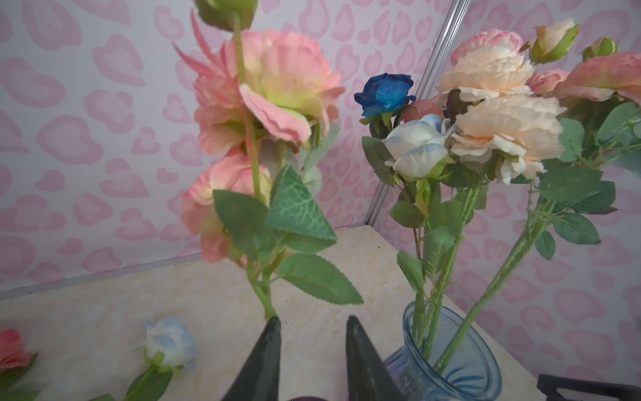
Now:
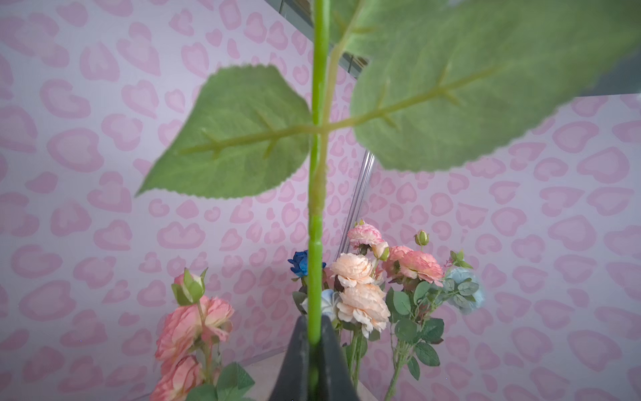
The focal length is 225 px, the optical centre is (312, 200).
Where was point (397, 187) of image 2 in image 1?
[518, 17]
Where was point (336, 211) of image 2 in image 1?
[406, 67]
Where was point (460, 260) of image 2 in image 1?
out of view
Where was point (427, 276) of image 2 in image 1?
[639, 89]
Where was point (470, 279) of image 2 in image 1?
out of view
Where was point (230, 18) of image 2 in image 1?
out of view
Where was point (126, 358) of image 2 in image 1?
[174, 217]
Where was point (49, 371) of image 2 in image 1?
[99, 218]
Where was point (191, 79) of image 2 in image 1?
out of view
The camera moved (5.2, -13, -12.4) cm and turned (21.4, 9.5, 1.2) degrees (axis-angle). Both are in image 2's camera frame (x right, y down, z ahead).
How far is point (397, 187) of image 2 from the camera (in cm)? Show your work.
Same point in image 1: (518, 17)
Lens distortion: small, but non-square pixels can throw off triangulation
Depth by eye ~ 83.0 cm
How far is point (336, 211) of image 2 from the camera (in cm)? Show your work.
Same point in image 1: (406, 67)
Lens distortion: small, but non-square pixels can throw off triangulation
Depth by eye ~ 87.2 cm
